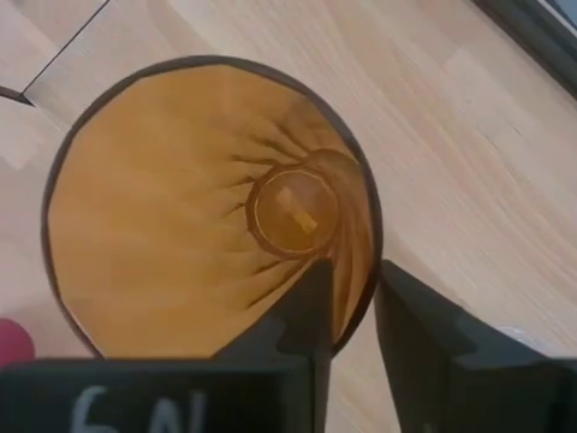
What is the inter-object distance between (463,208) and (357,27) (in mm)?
137

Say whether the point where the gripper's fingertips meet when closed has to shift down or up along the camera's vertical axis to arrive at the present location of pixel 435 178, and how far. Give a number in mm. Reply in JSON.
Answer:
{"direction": "up", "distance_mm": 44}

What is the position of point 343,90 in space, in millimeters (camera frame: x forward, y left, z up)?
(253, -36, 82)

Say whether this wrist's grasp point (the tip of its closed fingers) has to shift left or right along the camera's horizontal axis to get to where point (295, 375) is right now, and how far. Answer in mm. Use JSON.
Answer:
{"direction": "left", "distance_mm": 20}

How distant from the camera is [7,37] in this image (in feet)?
1.058

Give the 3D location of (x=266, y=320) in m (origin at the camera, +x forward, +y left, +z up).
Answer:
(0.068, 0.004, -0.018)

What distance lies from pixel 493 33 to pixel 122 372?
334 millimetres

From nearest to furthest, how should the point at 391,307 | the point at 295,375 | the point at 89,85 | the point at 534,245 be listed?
the point at 295,375
the point at 391,307
the point at 534,245
the point at 89,85

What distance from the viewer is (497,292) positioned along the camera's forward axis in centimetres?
24.8

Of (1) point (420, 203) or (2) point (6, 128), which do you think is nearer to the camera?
(1) point (420, 203)

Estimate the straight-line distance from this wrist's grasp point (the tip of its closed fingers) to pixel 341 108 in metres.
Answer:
0.171

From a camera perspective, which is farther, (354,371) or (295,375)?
(354,371)

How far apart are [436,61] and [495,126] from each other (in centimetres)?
6.6

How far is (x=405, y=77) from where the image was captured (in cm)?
24.8

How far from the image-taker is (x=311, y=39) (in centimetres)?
25.3

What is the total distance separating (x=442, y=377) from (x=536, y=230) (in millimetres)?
232

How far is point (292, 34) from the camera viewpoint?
254 millimetres

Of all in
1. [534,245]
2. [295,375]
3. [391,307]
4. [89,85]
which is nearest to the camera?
[295,375]

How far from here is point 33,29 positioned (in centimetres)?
32.0

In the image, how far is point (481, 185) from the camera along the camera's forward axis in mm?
246

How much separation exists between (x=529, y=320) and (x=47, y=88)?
1.174 feet

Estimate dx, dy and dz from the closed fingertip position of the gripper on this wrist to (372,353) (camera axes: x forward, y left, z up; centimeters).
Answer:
(15.0, -3.6, -7.3)

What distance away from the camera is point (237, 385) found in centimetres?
3.5

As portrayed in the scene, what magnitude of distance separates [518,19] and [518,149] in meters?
0.094

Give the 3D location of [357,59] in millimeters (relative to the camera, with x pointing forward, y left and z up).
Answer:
(251, -45, 102)

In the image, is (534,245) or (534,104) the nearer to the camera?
(534,245)

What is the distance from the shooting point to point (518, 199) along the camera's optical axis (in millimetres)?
244
